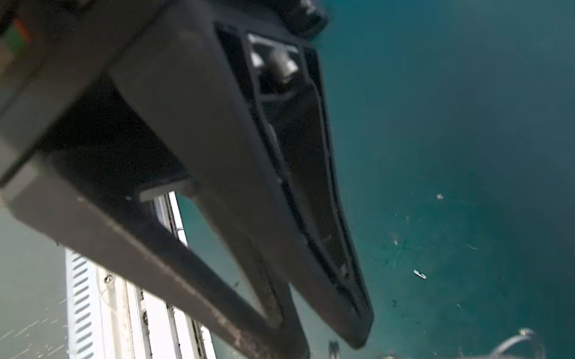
- What's the range from the camera to the point at 205,169 (inches)?
= 3.6
- Where along the depth axis is the point at 419,122, counting from the camera (inches)?
= 17.6
- Tell me the distance from the camera to the point at 169,235. In inches, please.
= 4.5
- The point at 128,321 — depth (inches)?
= 17.3
- Find the distance between the point at 495,181 and the point at 230,168. In inches, please.
= 14.1
